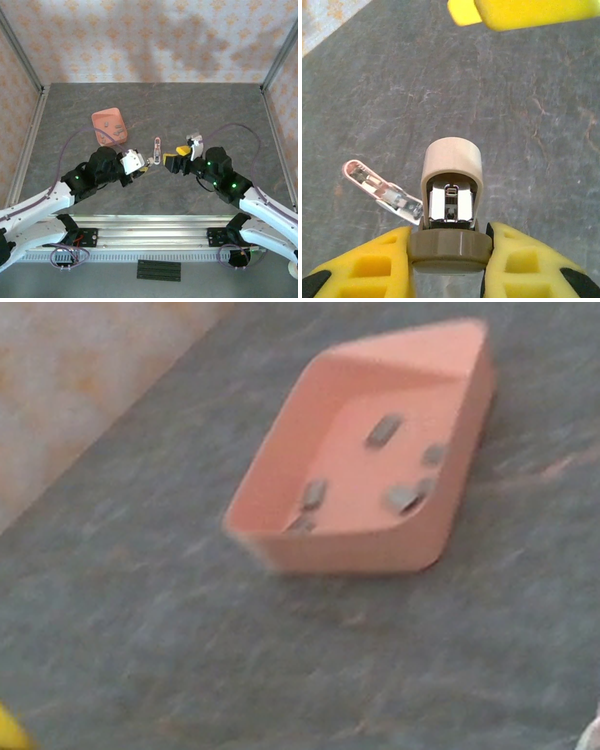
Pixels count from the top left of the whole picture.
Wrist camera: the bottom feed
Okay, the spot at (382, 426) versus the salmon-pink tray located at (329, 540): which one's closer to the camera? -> The salmon-pink tray located at (329, 540), it seems.
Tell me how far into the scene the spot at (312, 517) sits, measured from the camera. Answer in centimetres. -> I'd say 48.7 cm.
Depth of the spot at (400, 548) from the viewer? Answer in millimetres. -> Close to 399 mm.
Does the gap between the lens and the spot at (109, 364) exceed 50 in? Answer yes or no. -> No.
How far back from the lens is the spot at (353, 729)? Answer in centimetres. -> It's roughly 36.2 cm from the lens.
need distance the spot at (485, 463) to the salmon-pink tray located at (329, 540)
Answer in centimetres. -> They're about 11.4 cm apart.
